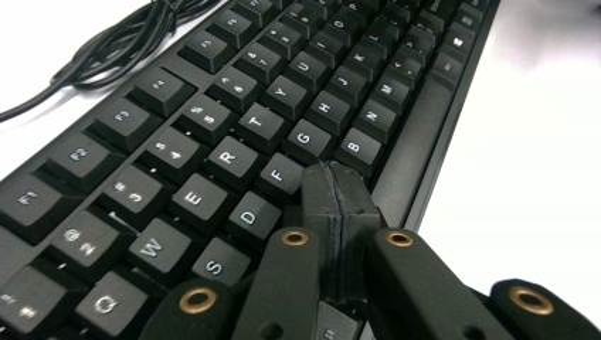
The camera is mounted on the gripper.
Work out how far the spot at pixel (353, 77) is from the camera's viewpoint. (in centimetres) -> 14.2 centimetres
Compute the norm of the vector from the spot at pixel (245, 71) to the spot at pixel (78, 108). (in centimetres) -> 7.5 centimetres
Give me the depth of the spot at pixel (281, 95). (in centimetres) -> 12.8 centimetres
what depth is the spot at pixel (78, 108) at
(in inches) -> 5.3 inches
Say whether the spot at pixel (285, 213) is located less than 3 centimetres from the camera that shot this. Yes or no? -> no
